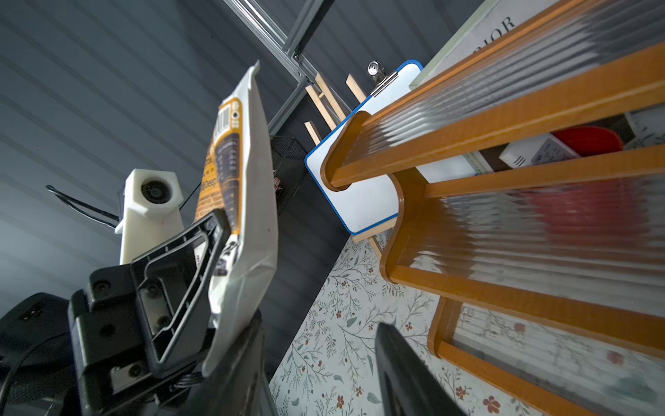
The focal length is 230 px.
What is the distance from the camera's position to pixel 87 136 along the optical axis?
1.617 ft

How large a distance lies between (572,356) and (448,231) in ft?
0.574

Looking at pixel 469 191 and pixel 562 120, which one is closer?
pixel 562 120

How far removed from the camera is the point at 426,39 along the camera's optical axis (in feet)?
1.487

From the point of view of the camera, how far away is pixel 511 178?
0.250 metres

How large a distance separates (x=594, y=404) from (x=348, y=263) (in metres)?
0.468

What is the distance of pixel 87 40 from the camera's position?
494mm

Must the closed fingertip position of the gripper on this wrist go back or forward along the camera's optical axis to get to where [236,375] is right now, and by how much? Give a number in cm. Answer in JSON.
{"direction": "back", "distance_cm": 3.0}

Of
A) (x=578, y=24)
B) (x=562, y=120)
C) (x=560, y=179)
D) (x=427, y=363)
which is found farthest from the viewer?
(x=427, y=363)

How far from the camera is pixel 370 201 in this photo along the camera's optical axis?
50.2 cm

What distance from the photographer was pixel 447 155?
0.150m

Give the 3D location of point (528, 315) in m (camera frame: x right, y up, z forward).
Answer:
(0.156, -0.079, 0.176)

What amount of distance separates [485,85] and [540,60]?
29 millimetres

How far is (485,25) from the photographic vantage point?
268mm

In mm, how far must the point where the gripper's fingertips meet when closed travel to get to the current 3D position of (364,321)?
446

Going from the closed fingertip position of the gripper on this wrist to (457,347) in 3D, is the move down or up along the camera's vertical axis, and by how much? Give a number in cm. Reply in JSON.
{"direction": "down", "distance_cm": 13.2}

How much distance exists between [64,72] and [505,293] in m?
0.809

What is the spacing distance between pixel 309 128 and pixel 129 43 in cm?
44.7

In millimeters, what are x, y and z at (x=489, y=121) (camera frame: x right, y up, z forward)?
(93, 43, 129)

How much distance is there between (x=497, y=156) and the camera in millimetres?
307

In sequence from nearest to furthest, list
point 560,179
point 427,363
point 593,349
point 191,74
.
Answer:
1. point 560,179
2. point 593,349
3. point 427,363
4. point 191,74

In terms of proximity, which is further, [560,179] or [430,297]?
[430,297]

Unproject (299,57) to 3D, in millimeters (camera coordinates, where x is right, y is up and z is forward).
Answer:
(-66, 389, 663)

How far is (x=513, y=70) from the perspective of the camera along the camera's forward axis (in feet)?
0.472

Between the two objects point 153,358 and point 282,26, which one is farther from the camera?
point 282,26

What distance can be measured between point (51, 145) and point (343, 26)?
654 millimetres

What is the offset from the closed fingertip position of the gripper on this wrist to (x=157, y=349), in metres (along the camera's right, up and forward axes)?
(-0.080, -0.015, 0.017)
